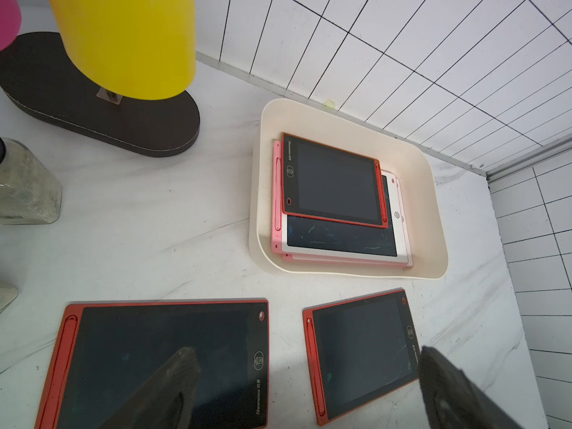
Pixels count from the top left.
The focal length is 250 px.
<question>Please find the distance between the red tablet at (x=361, y=342) and the gripper's fingertips. Give it in cm. Answer in JSON.</question>
<answer>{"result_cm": 35.0}</answer>
